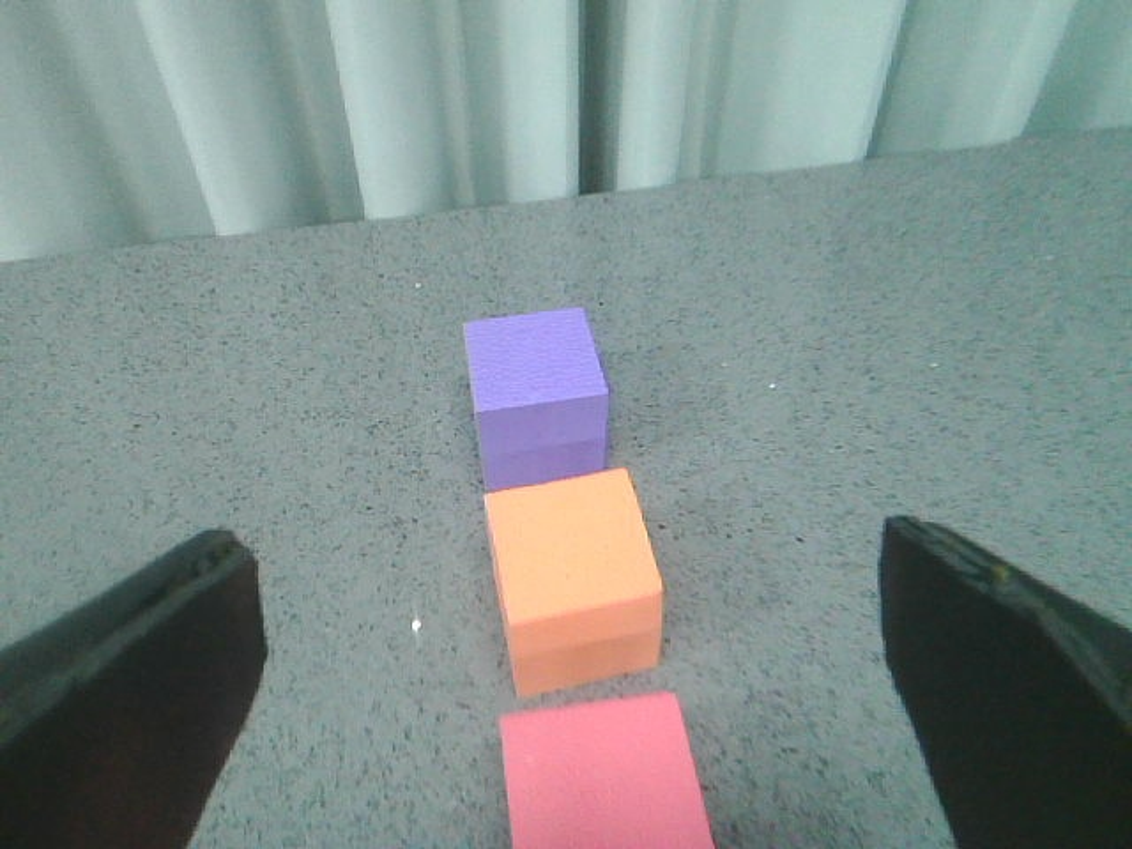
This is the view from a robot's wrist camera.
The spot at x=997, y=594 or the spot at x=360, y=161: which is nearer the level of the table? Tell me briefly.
The spot at x=360, y=161 is lower.

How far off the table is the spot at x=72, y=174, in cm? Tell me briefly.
Its height is 4.1 cm.

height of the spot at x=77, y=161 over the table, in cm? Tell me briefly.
It's 4.8 cm up.

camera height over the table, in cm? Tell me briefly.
The camera is at 34.2 cm.

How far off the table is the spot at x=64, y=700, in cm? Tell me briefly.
Its height is 27.9 cm.

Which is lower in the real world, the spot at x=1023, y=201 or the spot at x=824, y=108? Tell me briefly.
The spot at x=1023, y=201 is lower.

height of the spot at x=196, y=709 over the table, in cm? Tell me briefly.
It's 26.2 cm up.

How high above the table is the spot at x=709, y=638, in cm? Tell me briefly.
It's 0.0 cm up.

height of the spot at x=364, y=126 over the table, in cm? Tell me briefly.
It's 6.4 cm up.

